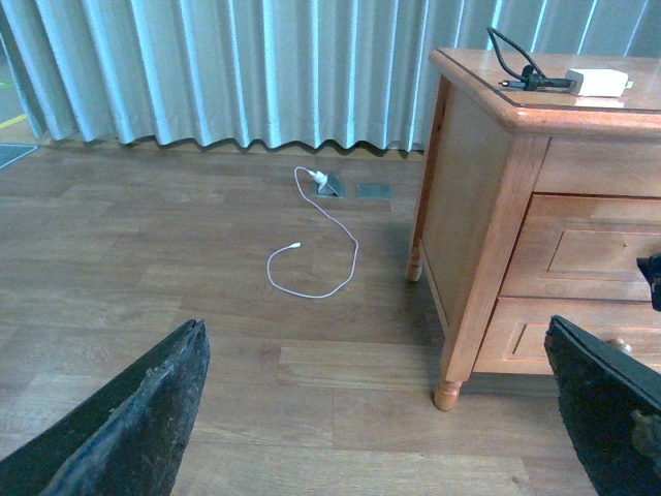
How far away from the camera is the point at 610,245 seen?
19.22 inches

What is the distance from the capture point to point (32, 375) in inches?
29.63

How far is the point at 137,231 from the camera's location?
116.2 centimetres

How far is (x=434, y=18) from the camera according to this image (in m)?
1.43

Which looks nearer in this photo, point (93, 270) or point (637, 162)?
point (637, 162)

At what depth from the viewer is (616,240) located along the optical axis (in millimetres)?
483

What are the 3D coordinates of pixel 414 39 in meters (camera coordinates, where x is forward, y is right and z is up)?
(1.466, 0.303, 0.765)

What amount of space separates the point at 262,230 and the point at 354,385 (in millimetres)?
584

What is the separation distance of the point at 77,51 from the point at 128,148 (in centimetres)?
37.3

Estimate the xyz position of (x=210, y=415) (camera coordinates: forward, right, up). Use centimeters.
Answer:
(68.9, -20.1, -27.3)

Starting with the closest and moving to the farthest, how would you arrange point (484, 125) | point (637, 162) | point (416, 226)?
1. point (637, 162)
2. point (484, 125)
3. point (416, 226)

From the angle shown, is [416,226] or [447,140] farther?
[416,226]

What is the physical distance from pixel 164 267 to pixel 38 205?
1.884 feet

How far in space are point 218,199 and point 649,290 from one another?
3.744 ft

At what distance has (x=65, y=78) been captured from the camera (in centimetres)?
151.3

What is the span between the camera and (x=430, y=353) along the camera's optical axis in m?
0.82

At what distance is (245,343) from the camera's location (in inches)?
32.77

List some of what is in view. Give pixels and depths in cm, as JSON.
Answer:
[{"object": "cabinet", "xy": [475, 207], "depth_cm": 53.2}, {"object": "charger", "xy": [599, 82], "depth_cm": 43.1}]
